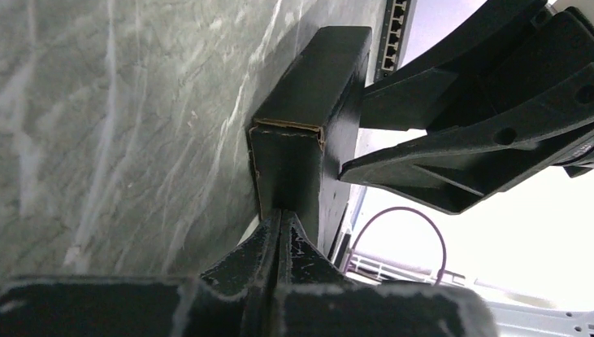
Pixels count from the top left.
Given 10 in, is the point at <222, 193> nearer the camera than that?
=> yes
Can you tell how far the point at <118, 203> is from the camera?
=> I'd estimate 73 mm.
